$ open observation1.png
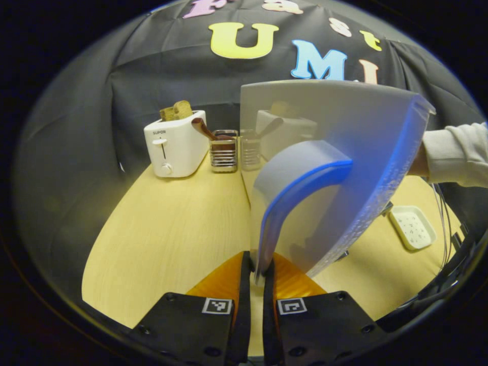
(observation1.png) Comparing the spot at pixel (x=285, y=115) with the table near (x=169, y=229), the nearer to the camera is the spot at pixel (x=285, y=115).
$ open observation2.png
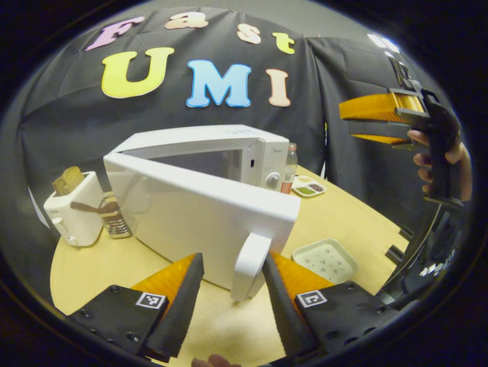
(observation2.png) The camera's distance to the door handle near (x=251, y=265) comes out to 11.5 centimetres.
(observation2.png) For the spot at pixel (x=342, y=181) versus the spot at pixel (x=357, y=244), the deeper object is the spot at pixel (x=342, y=181).
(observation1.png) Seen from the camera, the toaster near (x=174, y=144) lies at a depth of 35.4 centimetres.
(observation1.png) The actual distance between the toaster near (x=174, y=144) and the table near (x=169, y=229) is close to 22.2 centimetres.
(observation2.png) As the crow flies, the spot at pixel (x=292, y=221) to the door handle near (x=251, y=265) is 5.2 centimetres.
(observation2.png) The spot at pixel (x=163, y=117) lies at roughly 58.2 centimetres from the camera.
